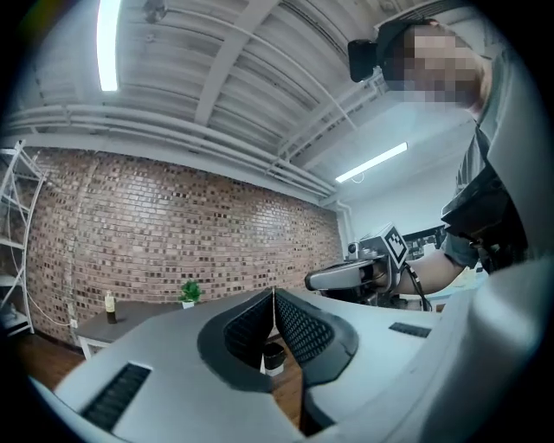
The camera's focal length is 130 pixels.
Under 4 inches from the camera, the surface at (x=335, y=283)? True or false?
false
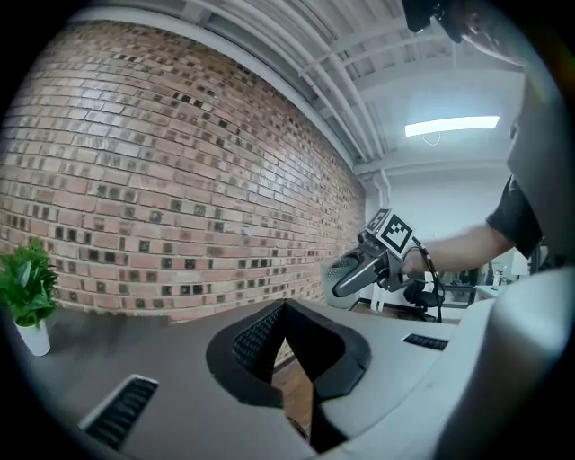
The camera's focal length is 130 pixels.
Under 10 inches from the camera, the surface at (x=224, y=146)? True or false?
false
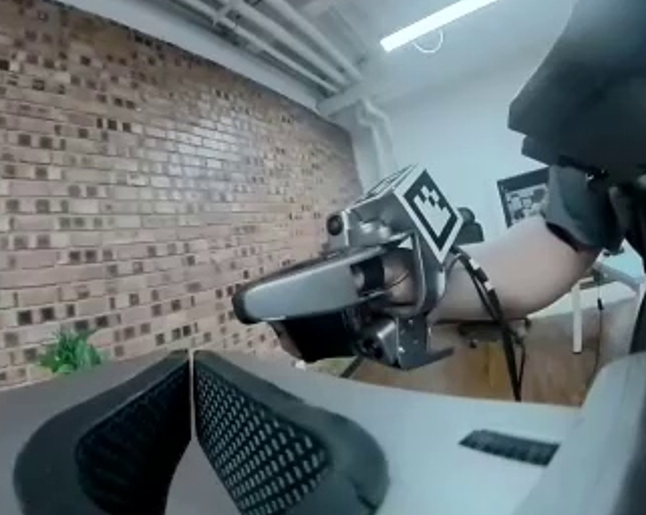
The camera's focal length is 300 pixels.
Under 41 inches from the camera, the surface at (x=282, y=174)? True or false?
false
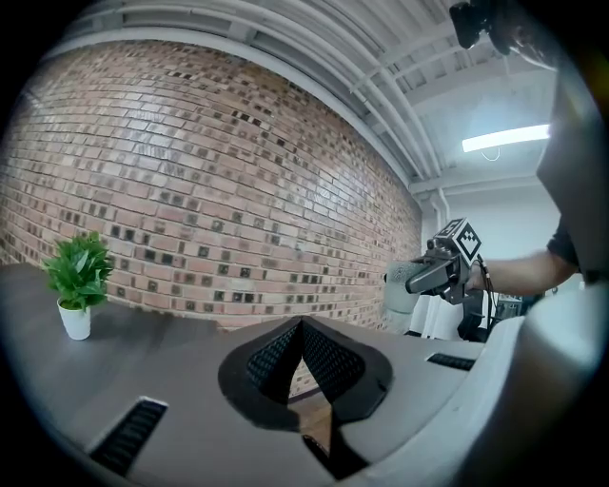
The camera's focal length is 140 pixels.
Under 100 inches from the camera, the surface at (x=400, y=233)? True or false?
true
